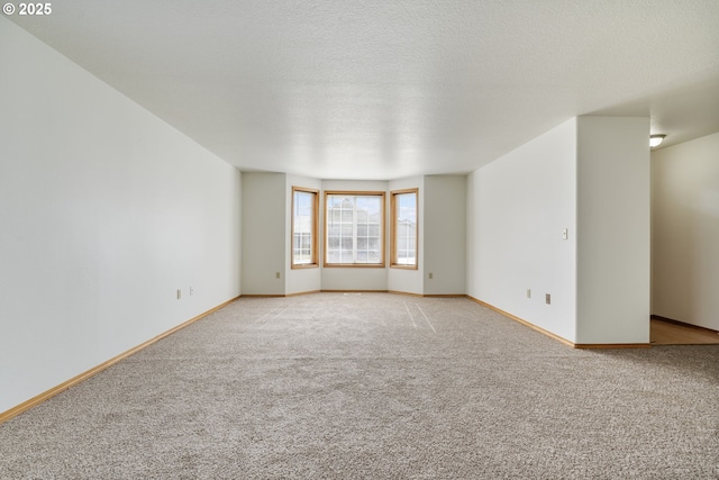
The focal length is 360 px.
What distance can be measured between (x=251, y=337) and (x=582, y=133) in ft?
13.5

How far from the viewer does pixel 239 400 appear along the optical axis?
2.38 m

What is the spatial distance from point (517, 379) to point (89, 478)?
268cm

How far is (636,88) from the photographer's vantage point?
3.01 m

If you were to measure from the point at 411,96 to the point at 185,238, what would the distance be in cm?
322

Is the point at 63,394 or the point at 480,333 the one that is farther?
the point at 480,333

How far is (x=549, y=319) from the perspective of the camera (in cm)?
416

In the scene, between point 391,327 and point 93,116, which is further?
point 391,327

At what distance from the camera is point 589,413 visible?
222 cm

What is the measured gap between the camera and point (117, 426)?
204 cm

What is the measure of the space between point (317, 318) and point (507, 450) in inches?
136

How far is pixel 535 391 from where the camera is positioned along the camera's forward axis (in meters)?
2.54

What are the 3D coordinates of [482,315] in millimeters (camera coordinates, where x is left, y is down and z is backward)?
(-1809, 1107, -5297)

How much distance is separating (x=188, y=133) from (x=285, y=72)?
7.31 feet

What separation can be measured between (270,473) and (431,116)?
331 centimetres

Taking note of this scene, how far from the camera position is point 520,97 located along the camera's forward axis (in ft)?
10.5

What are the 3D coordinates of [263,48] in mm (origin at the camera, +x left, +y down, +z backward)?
(640, -1273, -2402)

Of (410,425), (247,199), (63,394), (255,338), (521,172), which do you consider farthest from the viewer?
(247,199)

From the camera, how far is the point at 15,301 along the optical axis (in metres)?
2.18

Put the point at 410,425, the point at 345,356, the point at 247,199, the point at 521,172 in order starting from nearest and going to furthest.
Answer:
1. the point at 410,425
2. the point at 345,356
3. the point at 521,172
4. the point at 247,199

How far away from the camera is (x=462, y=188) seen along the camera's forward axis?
281 inches

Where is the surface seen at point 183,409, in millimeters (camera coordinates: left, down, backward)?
(1098, 1059, -2250)

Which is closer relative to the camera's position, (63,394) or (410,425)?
(410,425)
